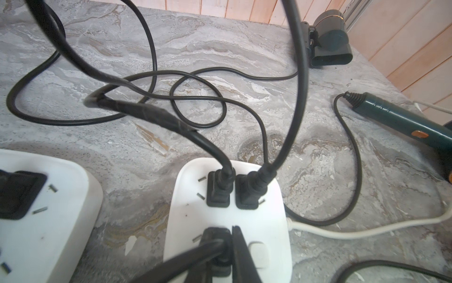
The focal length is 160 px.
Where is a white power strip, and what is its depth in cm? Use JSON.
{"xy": [262, 223], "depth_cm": 12.4}
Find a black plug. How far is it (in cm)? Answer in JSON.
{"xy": [220, 180], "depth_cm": 11.1}
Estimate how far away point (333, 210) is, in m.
0.18
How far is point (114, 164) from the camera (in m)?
0.15
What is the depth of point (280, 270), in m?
0.12
